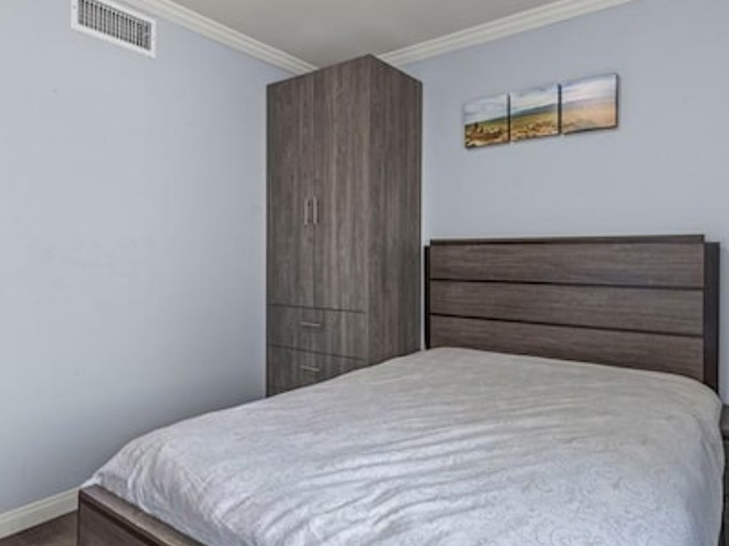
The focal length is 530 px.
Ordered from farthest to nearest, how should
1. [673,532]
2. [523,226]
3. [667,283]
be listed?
[523,226] > [667,283] > [673,532]

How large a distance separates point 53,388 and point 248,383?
1.16 meters

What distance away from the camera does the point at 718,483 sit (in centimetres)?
155

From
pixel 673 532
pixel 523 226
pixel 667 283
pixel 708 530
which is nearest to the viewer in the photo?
pixel 673 532

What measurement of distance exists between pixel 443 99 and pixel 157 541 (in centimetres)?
279

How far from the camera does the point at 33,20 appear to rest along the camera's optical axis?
231cm

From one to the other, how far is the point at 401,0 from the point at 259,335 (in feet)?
6.97

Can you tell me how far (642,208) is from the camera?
8.30ft

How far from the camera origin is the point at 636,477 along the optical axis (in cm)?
117

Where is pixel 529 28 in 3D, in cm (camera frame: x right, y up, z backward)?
(90, 134, -285)

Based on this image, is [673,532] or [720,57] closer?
[673,532]

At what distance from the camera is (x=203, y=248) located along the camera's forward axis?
3042mm

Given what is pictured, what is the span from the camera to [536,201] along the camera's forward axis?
9.38ft

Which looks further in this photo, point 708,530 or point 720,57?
point 720,57

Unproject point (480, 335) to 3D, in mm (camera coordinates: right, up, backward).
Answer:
(638, -345, -2875)

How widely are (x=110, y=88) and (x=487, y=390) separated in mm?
2238

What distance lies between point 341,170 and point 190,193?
33.7 inches

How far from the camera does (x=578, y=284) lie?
2.53 metres

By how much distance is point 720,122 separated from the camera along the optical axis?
2.32 meters

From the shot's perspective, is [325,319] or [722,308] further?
[325,319]

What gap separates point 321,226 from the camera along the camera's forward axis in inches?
123

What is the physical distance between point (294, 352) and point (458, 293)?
1095mm

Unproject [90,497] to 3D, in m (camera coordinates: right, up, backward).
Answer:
(-0.75, -0.62, -1.46)
